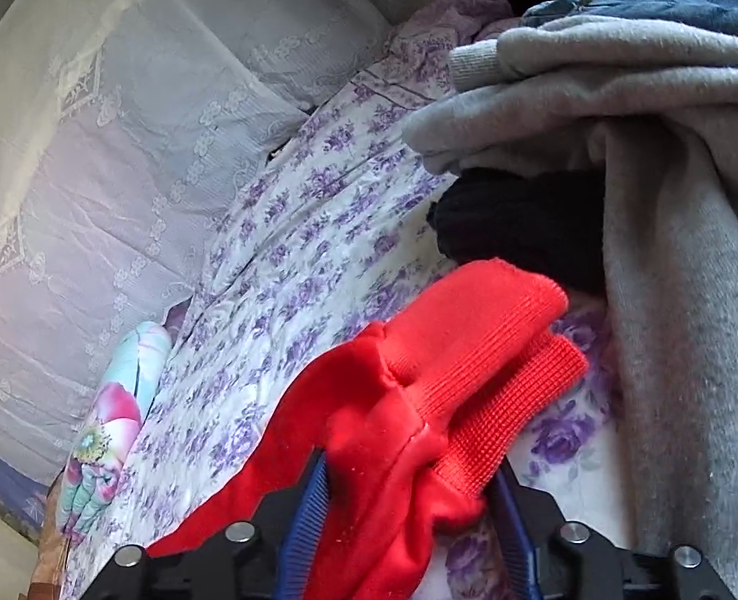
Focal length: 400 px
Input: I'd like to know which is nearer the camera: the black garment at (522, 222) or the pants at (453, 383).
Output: pants
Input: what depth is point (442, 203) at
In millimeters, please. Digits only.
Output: 183
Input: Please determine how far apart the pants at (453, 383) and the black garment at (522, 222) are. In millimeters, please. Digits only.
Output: 77
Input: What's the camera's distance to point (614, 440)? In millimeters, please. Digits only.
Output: 88
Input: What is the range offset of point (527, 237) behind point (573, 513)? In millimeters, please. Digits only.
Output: 59
